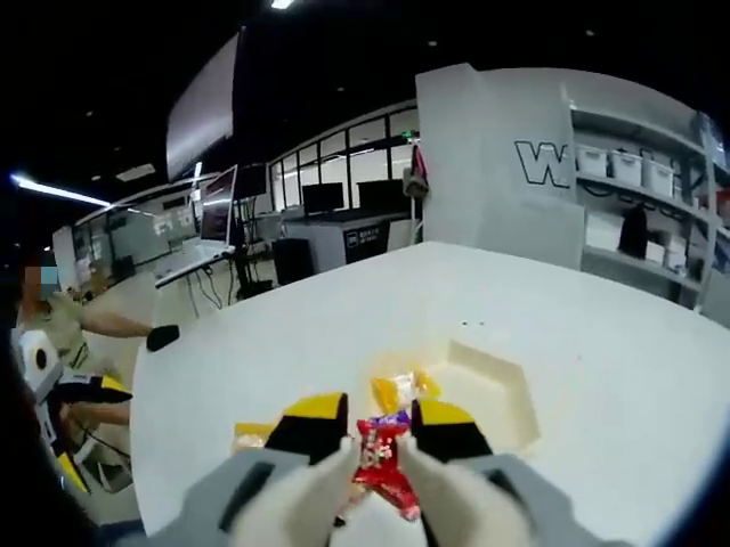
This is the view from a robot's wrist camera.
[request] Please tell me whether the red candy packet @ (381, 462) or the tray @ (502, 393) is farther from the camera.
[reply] The tray.
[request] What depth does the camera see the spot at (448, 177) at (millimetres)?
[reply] Around 2287 millimetres.
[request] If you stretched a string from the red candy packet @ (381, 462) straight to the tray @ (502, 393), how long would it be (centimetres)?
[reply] 17.4 centimetres
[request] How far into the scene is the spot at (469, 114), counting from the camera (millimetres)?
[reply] Roughly 1883 millimetres.
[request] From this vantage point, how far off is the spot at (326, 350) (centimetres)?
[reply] It's roughly 37.9 centimetres from the lens.
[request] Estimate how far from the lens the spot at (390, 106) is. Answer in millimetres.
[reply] About 2803 millimetres.
